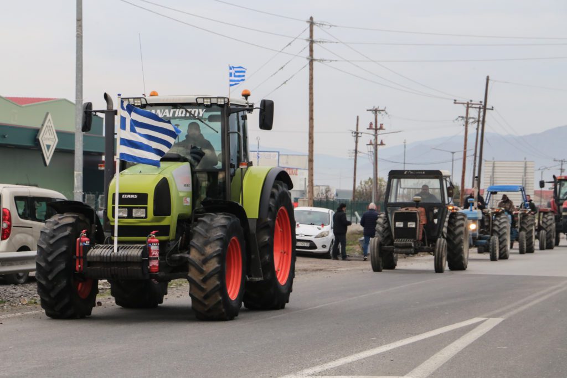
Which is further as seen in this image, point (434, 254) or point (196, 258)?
point (434, 254)

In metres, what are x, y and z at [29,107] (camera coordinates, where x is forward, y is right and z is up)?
(53.12, -15.11, 4.88)

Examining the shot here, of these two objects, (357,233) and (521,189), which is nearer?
(521,189)

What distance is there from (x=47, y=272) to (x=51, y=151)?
37.0 ft

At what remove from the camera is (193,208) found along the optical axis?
11289 millimetres

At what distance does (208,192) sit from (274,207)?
106cm

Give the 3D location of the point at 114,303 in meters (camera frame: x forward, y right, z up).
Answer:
(13.31, -2.52, -1.70)

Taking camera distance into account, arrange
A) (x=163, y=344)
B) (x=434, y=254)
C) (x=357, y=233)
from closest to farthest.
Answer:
(x=163, y=344) → (x=434, y=254) → (x=357, y=233)

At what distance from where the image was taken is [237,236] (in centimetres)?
1088

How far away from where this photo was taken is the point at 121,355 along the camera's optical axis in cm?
805

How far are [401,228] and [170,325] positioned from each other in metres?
11.9

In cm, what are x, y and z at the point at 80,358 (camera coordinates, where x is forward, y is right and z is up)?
(785, -179, -149)

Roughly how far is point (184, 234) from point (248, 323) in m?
1.34

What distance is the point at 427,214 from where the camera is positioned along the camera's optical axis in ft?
72.1

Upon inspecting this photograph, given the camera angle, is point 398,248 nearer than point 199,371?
No

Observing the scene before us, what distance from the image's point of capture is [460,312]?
1215 cm

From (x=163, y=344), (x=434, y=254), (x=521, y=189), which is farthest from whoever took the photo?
(x=521, y=189)

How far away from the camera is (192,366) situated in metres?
7.52

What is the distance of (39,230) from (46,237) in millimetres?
6910

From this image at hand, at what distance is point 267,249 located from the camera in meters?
11.8

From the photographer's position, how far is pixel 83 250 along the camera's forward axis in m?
10.4

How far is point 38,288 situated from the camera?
34.6 feet

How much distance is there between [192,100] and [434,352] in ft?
16.1
